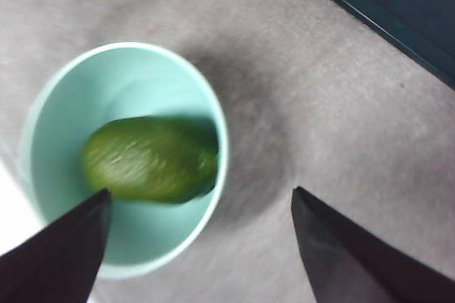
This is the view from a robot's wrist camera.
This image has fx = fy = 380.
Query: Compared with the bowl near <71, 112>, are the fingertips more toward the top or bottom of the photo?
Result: bottom
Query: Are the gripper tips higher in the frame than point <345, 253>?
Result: yes
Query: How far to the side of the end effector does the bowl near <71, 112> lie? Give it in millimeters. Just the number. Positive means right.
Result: -78
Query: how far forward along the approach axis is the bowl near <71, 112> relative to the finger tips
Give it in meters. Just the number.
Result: 0.110
